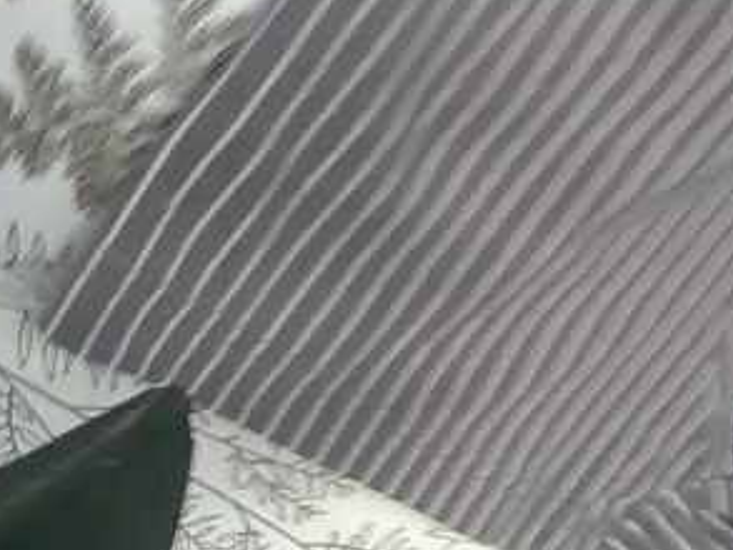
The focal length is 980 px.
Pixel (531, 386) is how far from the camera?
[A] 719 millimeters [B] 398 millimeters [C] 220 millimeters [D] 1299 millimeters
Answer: C
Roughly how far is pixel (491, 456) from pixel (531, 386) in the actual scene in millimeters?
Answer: 20 millimeters
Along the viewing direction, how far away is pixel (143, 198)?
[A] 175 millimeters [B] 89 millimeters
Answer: A
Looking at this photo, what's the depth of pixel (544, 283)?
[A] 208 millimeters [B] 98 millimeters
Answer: A
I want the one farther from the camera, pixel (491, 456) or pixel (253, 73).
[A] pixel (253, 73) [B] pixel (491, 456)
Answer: B
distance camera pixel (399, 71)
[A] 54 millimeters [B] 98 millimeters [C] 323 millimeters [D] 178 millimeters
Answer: D
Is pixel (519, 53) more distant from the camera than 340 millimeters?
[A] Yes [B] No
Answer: B
